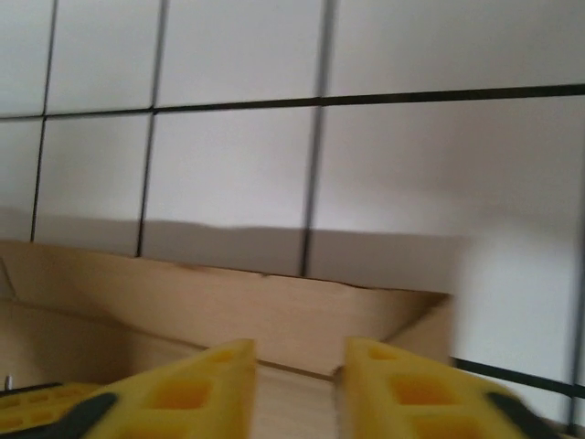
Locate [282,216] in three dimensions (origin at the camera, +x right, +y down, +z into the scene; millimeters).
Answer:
(-4, -3, 165)

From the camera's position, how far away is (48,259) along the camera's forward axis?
22.3 cm

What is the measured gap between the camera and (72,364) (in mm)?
220

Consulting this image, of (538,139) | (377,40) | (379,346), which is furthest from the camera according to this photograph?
(377,40)

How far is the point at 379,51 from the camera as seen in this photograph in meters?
0.149

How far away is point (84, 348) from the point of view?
0.215 m

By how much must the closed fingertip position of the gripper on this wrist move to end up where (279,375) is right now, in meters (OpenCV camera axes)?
(-0.008, 0.034, 0.069)

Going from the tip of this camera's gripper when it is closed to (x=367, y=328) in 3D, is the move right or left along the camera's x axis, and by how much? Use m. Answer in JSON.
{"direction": "right", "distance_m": 0.029}

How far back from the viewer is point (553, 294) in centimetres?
12.2

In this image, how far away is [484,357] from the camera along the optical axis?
0.129 metres

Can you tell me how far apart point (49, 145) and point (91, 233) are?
7.3 centimetres

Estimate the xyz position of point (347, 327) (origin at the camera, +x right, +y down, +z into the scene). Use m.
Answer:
(0.023, 0.043, 0.149)

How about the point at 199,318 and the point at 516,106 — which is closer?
the point at 516,106

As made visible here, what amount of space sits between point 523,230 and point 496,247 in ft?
0.034

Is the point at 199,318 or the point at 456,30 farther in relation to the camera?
the point at 199,318

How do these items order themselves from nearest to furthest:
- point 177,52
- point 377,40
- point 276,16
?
point 377,40 → point 276,16 → point 177,52

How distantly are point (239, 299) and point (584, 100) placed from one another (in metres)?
0.155

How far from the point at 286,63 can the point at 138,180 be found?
105mm

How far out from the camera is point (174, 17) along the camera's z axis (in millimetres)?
197

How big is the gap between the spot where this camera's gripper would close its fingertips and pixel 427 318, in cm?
6.6

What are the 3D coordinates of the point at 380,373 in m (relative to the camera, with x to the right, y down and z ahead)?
(0.017, 0.029, 0.070)

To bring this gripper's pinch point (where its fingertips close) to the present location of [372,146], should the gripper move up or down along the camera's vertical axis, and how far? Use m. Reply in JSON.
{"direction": "up", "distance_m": 0.066}

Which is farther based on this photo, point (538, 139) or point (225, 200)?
point (225, 200)

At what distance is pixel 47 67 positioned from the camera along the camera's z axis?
24.3 centimetres

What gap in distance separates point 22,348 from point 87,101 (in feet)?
0.558

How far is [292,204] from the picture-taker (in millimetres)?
163

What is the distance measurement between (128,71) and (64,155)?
72mm
